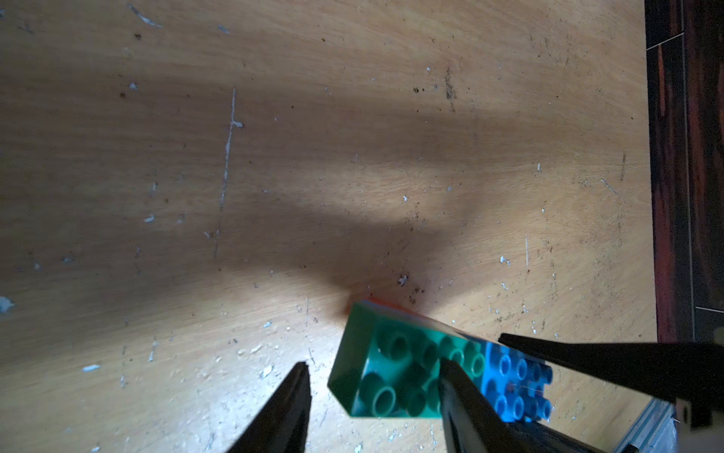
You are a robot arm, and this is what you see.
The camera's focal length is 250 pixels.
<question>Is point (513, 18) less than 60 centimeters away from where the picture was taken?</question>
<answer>Yes.</answer>
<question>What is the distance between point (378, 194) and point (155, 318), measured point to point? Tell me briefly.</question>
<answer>It's about 13.8 centimeters.</answer>
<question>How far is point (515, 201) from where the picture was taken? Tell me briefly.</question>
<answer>It's roughly 26.0 centimeters from the lens.</answer>
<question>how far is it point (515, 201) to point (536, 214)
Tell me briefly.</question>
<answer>4.0 centimeters or so.</answer>
